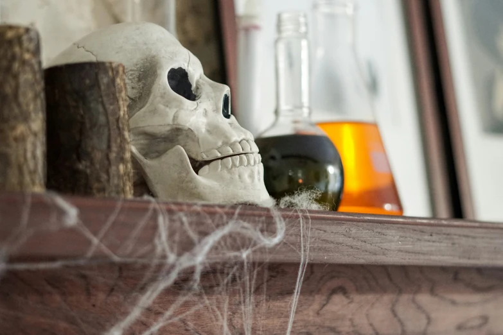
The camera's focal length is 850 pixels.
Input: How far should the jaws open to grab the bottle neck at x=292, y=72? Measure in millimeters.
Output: 32 millimeters.
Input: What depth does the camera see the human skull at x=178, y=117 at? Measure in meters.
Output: 0.713 meters.
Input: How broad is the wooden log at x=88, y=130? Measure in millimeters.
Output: 60 millimeters.
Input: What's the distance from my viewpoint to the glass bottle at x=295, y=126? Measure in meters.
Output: 0.843 meters.
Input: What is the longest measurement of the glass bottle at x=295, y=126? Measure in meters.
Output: 0.188 meters.
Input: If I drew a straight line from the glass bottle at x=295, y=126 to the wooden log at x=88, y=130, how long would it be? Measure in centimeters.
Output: 26.9 centimeters.
